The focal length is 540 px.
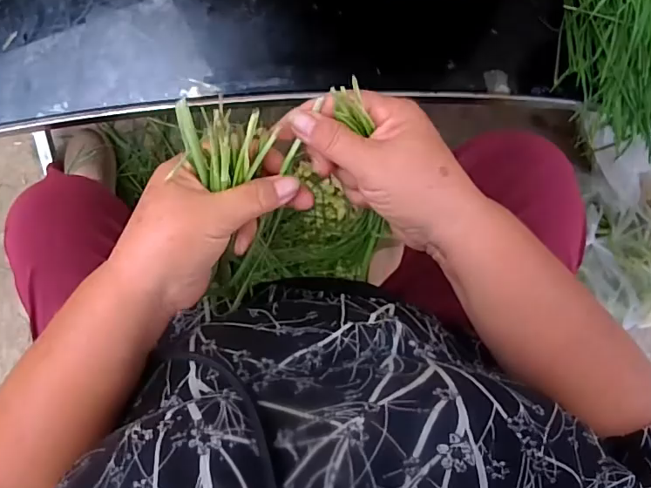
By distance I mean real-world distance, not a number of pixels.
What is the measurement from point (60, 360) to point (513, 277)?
0.258m

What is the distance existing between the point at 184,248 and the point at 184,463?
0.422 feet

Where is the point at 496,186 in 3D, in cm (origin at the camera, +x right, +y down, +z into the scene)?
(16.0, -5.4, 48.1)

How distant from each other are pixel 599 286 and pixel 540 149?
503 mm

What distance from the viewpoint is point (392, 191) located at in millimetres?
293

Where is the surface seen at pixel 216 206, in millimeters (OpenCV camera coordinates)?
(-61, -21, 297)

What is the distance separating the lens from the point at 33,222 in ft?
1.475

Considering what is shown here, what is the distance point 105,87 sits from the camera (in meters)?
0.500

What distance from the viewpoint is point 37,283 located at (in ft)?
1.435

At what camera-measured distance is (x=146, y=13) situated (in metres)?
0.503

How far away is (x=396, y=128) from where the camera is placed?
0.300m

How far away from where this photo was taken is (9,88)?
0.493 m

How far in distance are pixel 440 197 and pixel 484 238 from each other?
0.034 meters

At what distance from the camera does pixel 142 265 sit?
285mm

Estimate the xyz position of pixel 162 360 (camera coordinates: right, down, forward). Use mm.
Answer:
(-103, 74, 326)

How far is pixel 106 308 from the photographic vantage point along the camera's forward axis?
277 mm
